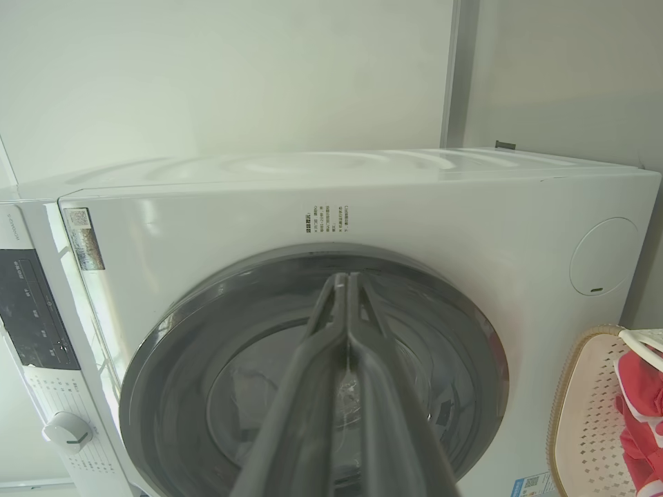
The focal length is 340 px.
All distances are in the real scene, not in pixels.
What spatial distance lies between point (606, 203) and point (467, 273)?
195 mm

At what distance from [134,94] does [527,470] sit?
1150mm

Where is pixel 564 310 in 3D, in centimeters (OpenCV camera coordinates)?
(32.1, 8.5, 43.1)

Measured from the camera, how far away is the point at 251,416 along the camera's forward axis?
1.533ft

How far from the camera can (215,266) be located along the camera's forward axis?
15.30 inches

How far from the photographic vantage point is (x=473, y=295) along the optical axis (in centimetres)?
41.7

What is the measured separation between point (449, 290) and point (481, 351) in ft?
0.321

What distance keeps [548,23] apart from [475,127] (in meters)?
0.318

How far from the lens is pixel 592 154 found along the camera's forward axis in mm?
531

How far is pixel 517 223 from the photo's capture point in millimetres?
396

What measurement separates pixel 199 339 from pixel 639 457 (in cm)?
59.2

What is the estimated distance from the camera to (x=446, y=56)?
0.896 metres

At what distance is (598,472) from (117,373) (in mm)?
674

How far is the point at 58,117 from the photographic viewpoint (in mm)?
868

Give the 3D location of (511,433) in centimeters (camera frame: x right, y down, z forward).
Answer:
(28.6, 29.4, 49.1)

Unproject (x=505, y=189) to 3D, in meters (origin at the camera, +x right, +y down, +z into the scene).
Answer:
(0.204, -0.069, 0.385)

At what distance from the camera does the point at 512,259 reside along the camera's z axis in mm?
407

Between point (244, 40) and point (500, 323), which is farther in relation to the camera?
point (244, 40)

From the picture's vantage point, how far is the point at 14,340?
18.29 inches

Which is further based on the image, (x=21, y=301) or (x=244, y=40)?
(x=244, y=40)
